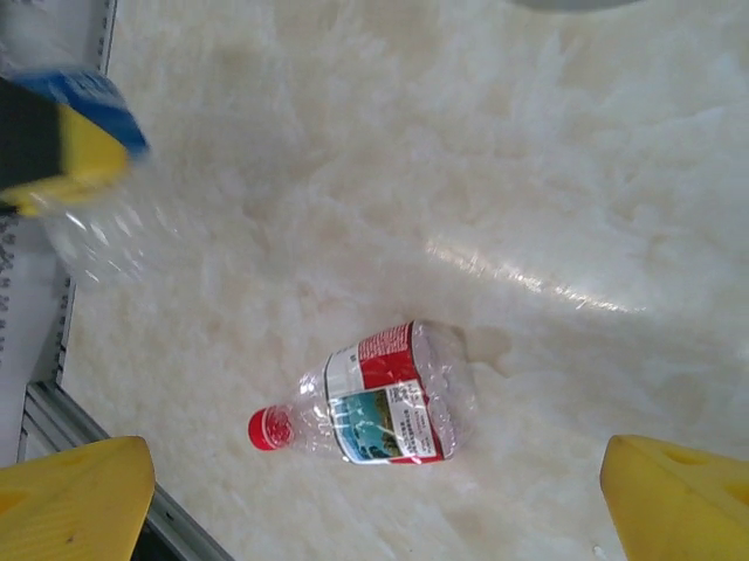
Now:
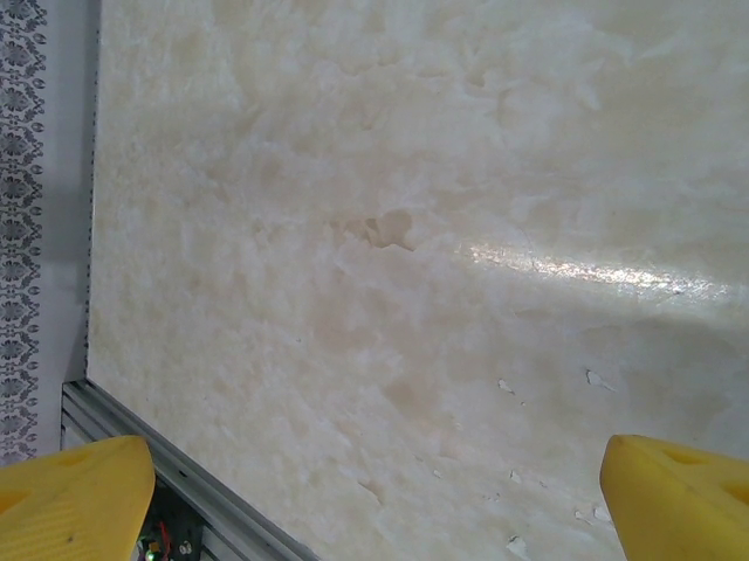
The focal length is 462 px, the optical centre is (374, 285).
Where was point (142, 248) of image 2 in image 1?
[147, 267]
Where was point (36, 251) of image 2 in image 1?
[11, 239]
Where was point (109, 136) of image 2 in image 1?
hidden
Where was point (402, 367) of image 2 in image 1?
[472, 497]
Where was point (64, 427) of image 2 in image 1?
[26, 432]
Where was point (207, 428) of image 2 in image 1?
[212, 487]
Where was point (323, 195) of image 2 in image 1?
[398, 283]
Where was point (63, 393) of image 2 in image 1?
[27, 394]
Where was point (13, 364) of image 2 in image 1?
out of view
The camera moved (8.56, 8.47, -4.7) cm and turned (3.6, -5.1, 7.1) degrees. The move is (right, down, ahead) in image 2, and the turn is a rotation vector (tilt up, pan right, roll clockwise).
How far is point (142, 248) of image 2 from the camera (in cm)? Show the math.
Same point in image 1: (147, 267)
Lens distortion: small
With the camera's turn undone = (147, 267) rotated by (-3.6, 5.1, -7.1) degrees = (197, 321)
Shift in y = 321 − 248 = 73 px
Pixels from centre = 321 − 285 = 36 px
Depth = (focal length × move down − pixels from centre × move ahead) / shift = (462 × 8.47 − 36 × (-4.7)) / 73 = (3913.14 − (-169.2)) / 73 = 4082.34 / 73 = 55.9 cm
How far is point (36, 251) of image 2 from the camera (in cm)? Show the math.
Same point in image 1: (11, 239)
Lens distortion: small
With the camera's turn undone = (11, 239) rotated by (-3.6, 5.1, -7.1) degrees = (73, 310)
Shift in y = 310 − 251 = 59 px
Pixels from centre = 310 − 285 = 25 px
Depth = (focal length × move down − pixels from centre × move ahead) / shift = (462 × 8.47 − 25 × (-4.7)) / 59 = (3913.14 − (-117.5)) / 59 = 4030.64 / 59 = 68.3 cm
